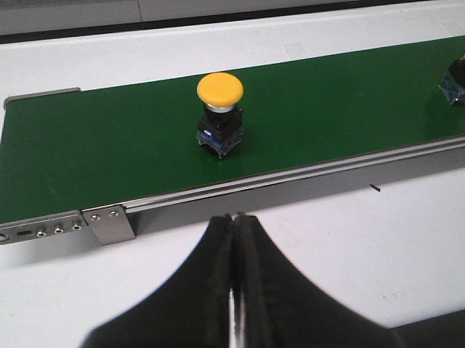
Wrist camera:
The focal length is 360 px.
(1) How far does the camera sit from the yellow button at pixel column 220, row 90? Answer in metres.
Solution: Close to 0.282 metres.
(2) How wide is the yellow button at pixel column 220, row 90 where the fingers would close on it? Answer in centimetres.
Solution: Around 3.7 centimetres across.
